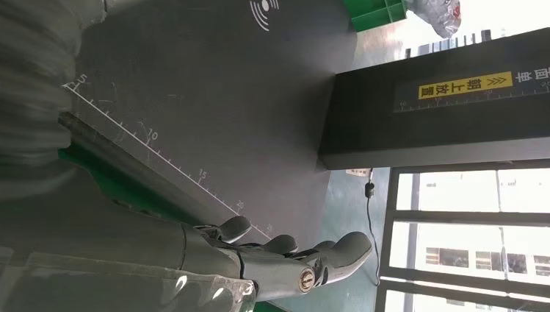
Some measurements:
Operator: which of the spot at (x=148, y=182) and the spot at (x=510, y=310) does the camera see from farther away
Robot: the spot at (x=510, y=310)
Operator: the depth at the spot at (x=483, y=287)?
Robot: around 246.5 cm
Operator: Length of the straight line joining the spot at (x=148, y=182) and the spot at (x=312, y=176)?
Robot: around 21.9 cm
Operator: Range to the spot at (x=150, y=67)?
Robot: around 21.0 cm
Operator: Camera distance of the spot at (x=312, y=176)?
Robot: around 38.3 cm
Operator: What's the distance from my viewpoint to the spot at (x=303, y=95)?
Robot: around 38.3 cm
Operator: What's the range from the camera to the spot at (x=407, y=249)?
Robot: around 275.7 cm
